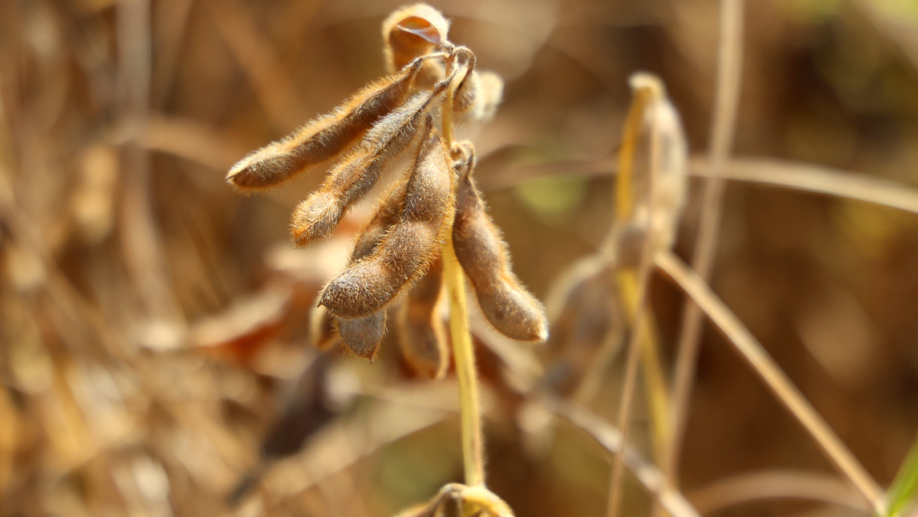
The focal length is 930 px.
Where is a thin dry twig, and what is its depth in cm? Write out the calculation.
Position in the image: (773, 376)
Endpoints: (665, 253), (885, 505)
Apparent span = sqrt((885 - 665)**2 + (505 - 253)**2) = 335 px
True span ~ 8.8 cm
Distance = focal length * true span / apparent span = 930 * 8.8 / 335 = 24.4 cm
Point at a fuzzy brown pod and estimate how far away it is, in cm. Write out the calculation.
Position in the image: (326, 131)
Endpoints: (236, 187), (443, 54)
Apparent span = sqrt((443 - 236)**2 + (187 - 54)**2) = 246 px
True span ~ 4.6 cm
Distance = focal length * true span / apparent span = 930 * 4.6 / 246 = 17.4 cm
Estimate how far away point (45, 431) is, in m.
0.33
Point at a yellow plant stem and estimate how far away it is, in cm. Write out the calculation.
Position in the image: (461, 340)
Endpoints: (450, 64), (475, 484)
Apparent span = sqrt((475 - 450)**2 + (484 - 64)**2) = 421 px
True span ~ 8.1 cm
Distance = focal length * true span / apparent span = 930 * 8.1 / 421 = 17.9 cm
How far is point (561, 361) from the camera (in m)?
0.27
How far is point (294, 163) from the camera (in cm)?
17.4
